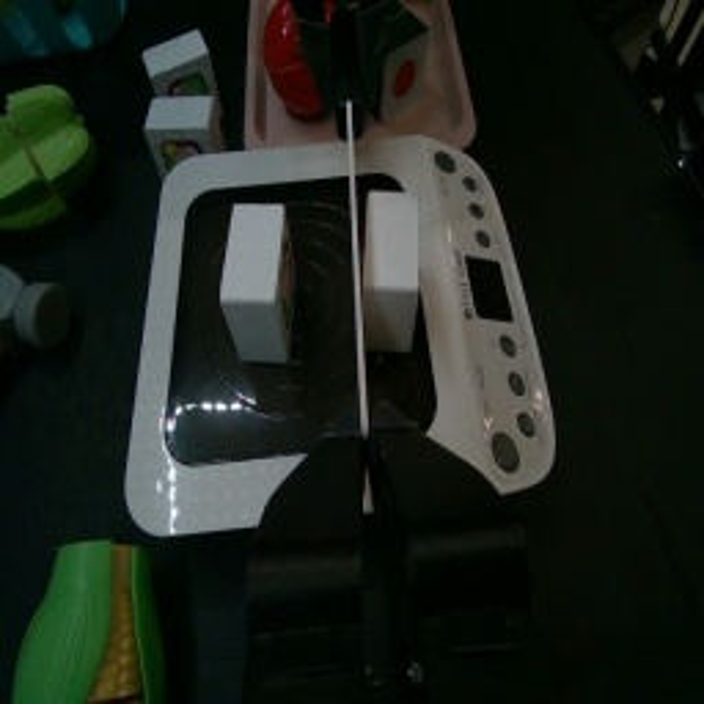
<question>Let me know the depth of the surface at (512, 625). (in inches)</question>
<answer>Roughly 2.8 in.</answer>
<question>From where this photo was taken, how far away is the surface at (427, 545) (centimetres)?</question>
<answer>Roughly 7.6 cm.</answer>
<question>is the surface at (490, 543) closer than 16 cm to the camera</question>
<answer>Yes.</answer>
